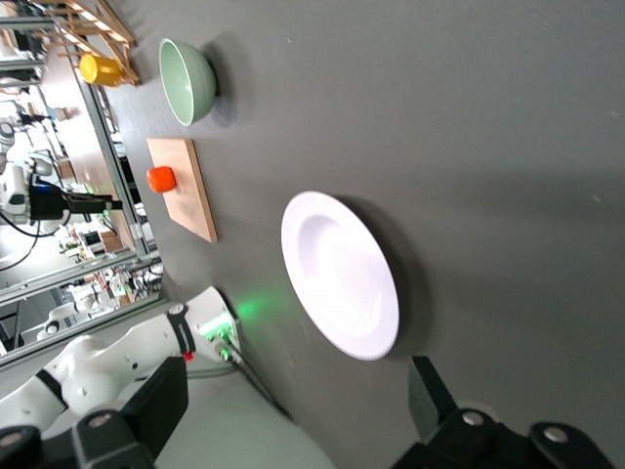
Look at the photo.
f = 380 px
The distance from the camera to the plate seen at 339,273 is 0.50m.
From the viewpoint, the surface at 136,123 is farther than the surface at 429,82 by approximately 0.84m.
Measured from the camera, the surface at 369,311 is 0.46m away.
Given the surface at 271,258 and the surface at 471,304, the farther one from the lens is the surface at 271,258.
Along the camera's viewing axis, the surface at 471,356 is 0.37m out.
The surface at 569,241 sits 0.26m from the camera.
